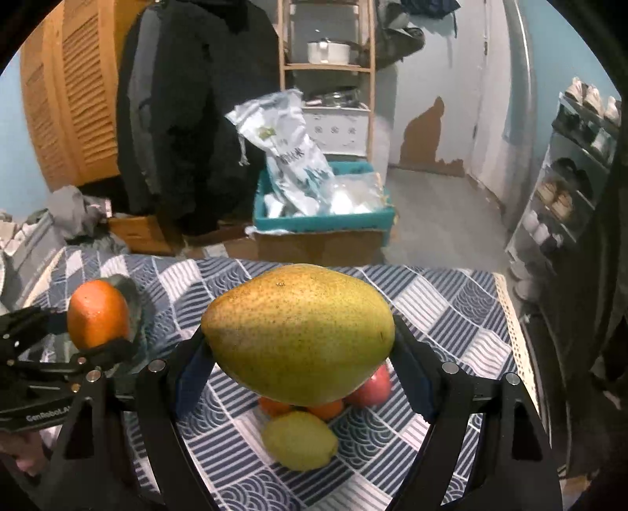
Does the camera see point 172,164 at a greater distance than the mango seen at 298,334? True or false? Answer: true
Tell me the distance from the viewpoint to point 157,159. Answer: 53.4 cm
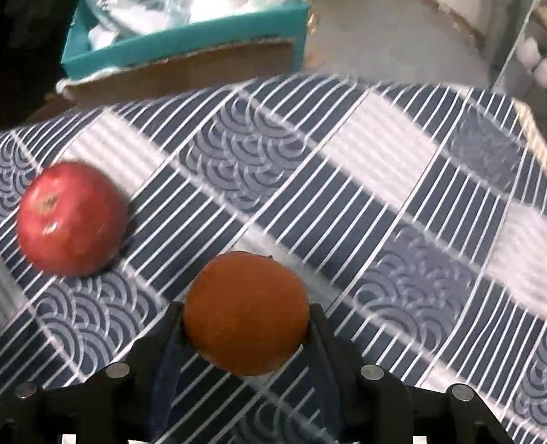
Does the camera see the red apple seen at 72,225 at a greater distance than point 126,143? True or false? Answer: false
Tell me the distance from the viewpoint to point 62,132. Answer: 20.8 cm
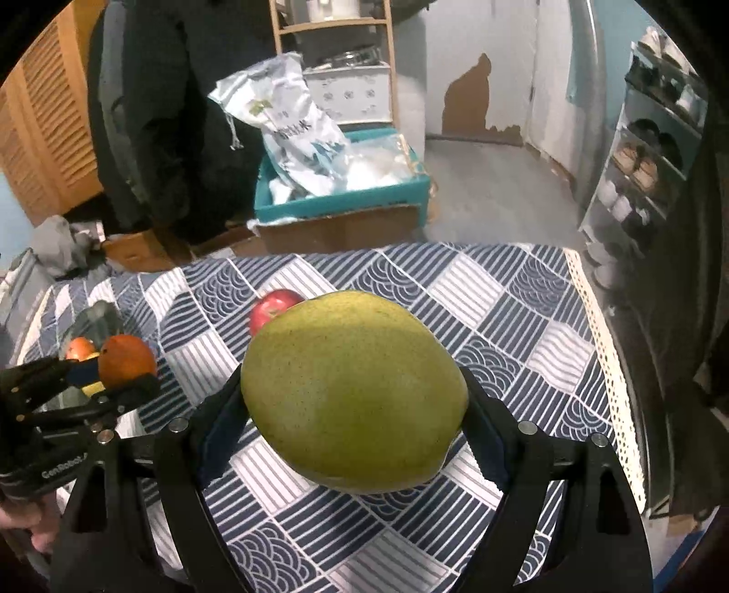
Does the camera see the large green mango seen at 354,389 at a greater distance than point 256,241? True or false? Answer: false
Tell me the distance from the viewpoint to point 420,280. Answer: 33.4 cm
